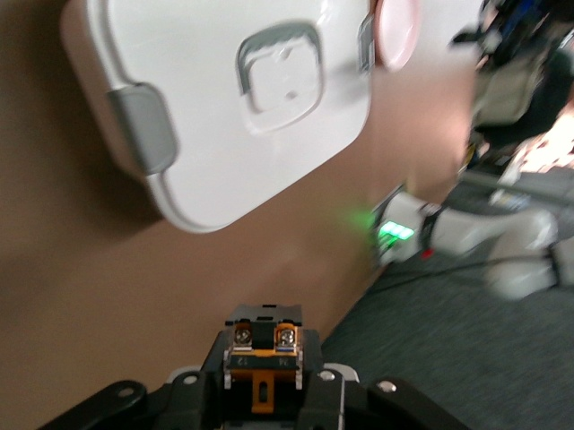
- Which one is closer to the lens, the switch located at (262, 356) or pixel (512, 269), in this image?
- the switch located at (262, 356)
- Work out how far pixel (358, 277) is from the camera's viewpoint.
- 100.1 centimetres
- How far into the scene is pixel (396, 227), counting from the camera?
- 95.3 centimetres
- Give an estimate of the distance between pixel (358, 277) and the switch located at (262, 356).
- 90.5 centimetres
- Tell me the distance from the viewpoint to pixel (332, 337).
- 99.9 centimetres
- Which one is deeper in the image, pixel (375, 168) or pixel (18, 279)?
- pixel (375, 168)
